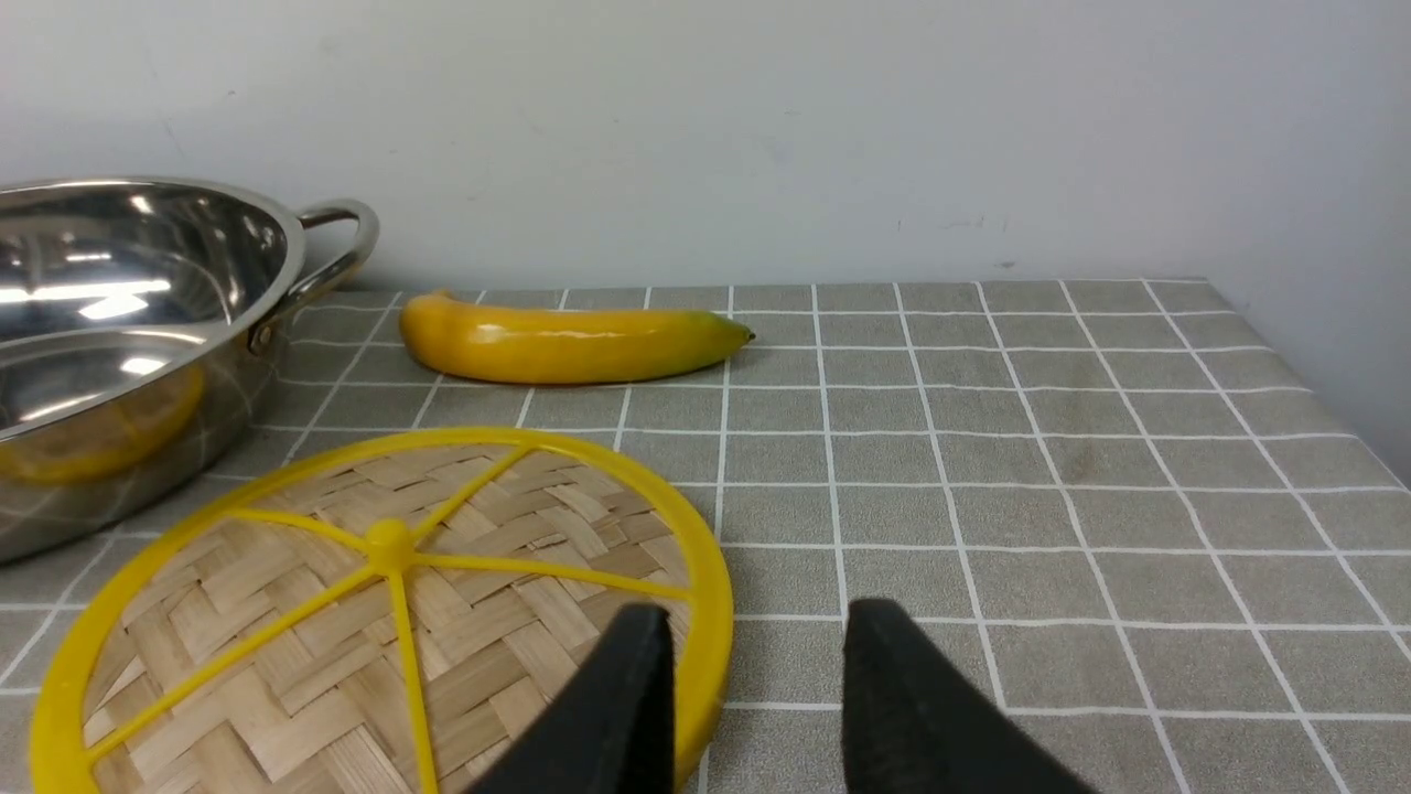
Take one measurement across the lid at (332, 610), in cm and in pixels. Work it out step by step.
Real size ≈ 22.0 cm
Opposite edges: (85, 612), (731, 608)
Size in the image = √((731 − 85)² + (612 − 608)²) = 646 px
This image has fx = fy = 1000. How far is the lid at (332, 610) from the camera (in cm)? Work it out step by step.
Depth = focal length × real size ÷ size in the image = 1000 × 22.0 ÷ 646 = 34.1 cm
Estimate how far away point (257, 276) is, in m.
0.48
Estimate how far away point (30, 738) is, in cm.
29.5
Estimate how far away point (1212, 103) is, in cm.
51.6
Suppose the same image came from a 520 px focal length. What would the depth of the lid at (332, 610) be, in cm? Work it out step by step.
Depth = focal length × real size ÷ size in the image = 520 × 22.0 ÷ 646 = 17.7 cm
